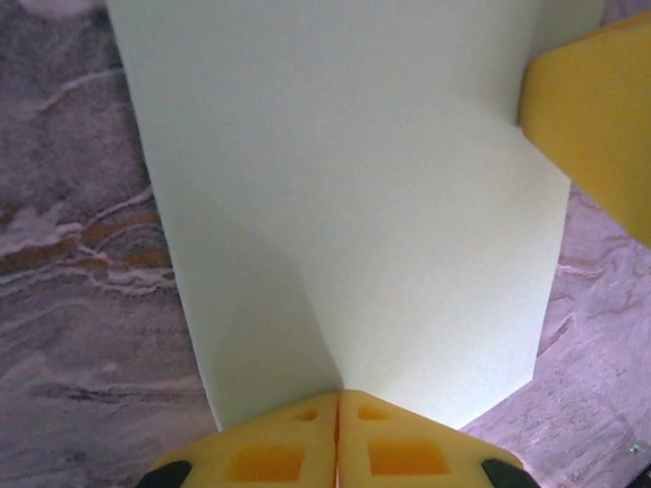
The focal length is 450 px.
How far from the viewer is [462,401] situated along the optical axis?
0.123 meters

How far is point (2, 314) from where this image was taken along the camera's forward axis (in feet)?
0.168

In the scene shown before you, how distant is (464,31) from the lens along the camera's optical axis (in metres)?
0.075

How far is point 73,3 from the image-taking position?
45mm

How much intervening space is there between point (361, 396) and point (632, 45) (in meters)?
0.072

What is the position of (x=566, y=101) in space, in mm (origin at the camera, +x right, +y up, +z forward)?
(42, 25, 77)

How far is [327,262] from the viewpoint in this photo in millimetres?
76

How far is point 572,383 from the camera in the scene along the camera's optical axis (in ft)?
0.556

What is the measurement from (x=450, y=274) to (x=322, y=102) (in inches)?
1.99

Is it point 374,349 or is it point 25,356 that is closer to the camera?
point 25,356

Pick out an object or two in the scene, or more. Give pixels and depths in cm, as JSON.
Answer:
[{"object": "paper", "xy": [354, 181], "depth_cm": 7.3}]

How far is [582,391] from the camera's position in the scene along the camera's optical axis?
18.0cm

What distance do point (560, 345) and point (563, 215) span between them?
56 mm

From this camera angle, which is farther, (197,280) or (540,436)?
(540,436)

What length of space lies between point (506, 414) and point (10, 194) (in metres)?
0.149

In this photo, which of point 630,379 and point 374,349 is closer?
point 374,349

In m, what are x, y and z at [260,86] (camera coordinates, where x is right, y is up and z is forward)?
(-0.009, 0.021, 0.059)

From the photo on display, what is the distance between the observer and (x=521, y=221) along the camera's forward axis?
105 mm
